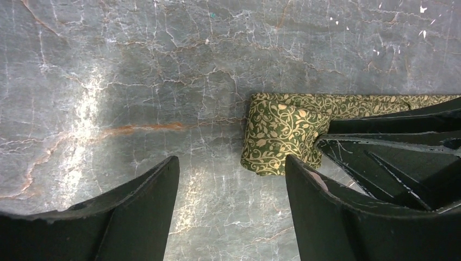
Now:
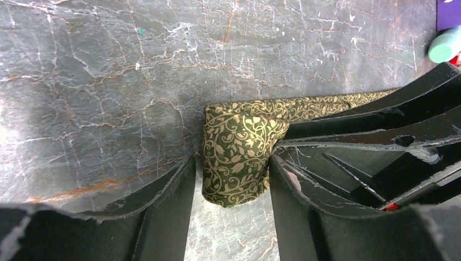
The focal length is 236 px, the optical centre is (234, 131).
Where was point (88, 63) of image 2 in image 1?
[174, 36]
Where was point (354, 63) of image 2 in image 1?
[421, 57]
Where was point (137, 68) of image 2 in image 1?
[206, 43]
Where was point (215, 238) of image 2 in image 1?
[252, 194]
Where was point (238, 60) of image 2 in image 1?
[290, 44]
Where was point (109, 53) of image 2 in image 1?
[188, 30]
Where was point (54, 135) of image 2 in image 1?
[147, 84]
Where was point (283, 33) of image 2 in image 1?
[337, 22]
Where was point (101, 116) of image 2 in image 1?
[178, 75]
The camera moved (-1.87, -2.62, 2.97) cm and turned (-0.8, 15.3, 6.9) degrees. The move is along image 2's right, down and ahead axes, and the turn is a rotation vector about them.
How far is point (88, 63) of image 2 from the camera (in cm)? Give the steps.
In image 1: (174, 36)
Lens distortion: small
With the camera's turn undone = (174, 36) rotated by (0.8, -15.3, -6.9) degrees = (86, 33)
Parallax in y = 33 - 63 = -30 px
Pixels from centre = 33 - 131 = -98 px
Depth = (focal length · move down - pixels from centre · move ahead) / parallax = (236 · (-2.62) - (-98) · 2.97) / (-30) = (-618.32 - (-291.06)) / (-30) = -327.26 / (-30) = 10.9 cm
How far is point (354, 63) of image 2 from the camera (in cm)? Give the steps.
In image 1: (421, 57)
Lens distortion: small
With the camera's turn undone = (421, 57) rotated by (0.8, -15.3, -6.9) degrees = (327, 49)
Parallax in x = 327 - 354 = -27 px
Pixels from centre = 327 - 234 = 93 px
Depth = (focal length · move right - pixels from centre · move ahead) / parallax = (236 · (-1.87) - 93 · 2.97) / (-27) = (-441.32 - 276.21) / (-27) = -717.53 / (-27) = 26.6 cm
